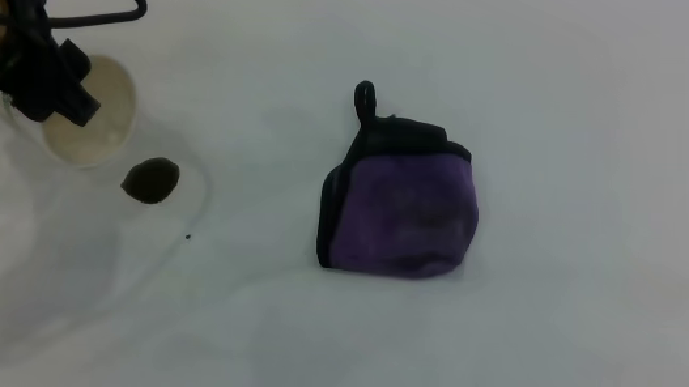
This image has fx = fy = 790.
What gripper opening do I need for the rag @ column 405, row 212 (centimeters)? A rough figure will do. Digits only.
11
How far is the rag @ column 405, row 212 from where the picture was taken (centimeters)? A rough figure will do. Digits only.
56
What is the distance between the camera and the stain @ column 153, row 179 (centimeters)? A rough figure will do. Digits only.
62
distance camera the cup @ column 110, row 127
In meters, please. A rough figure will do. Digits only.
0.61
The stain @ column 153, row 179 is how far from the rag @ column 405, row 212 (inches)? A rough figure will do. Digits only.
8
